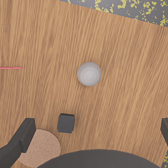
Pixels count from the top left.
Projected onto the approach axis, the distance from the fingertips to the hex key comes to 19 cm.
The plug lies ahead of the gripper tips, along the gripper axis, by 19 cm.
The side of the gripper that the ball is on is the left.
